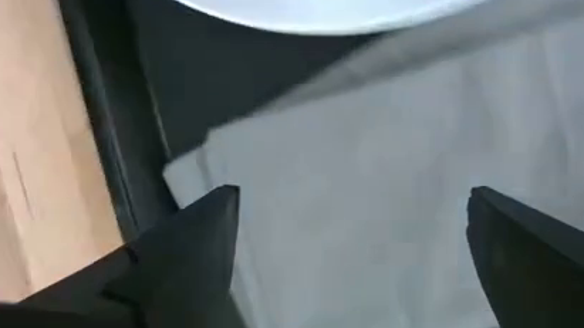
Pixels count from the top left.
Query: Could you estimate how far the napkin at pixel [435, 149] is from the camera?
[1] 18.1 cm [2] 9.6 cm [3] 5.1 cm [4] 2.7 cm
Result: [1] 18.1 cm
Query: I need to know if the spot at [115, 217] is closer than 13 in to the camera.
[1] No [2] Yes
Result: [2] Yes
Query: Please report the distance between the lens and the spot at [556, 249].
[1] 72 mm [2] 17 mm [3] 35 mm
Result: [1] 72 mm
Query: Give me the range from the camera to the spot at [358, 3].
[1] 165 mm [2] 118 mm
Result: [1] 165 mm
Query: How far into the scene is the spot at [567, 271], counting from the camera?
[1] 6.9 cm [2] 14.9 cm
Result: [1] 6.9 cm
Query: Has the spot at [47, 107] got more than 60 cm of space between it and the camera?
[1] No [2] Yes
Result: [1] No
